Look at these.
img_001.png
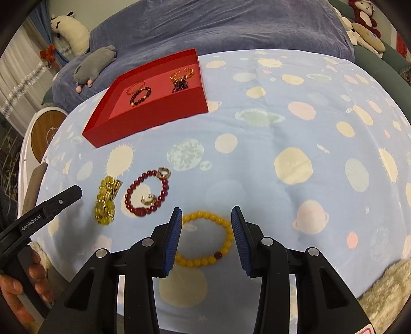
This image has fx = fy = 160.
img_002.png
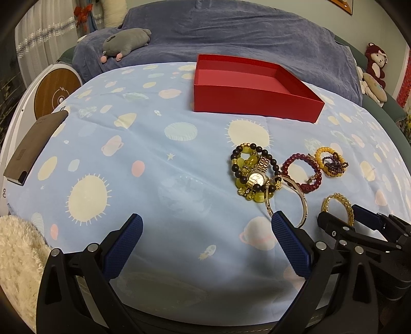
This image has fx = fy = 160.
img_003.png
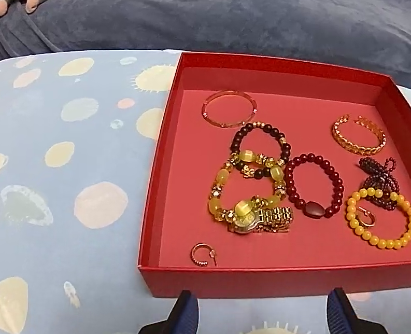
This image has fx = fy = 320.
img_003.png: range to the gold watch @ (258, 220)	22 cm
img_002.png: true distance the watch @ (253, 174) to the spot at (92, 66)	123 cm
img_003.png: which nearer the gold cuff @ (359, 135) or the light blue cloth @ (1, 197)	the light blue cloth
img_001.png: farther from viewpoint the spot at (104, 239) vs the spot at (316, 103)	the spot at (316, 103)
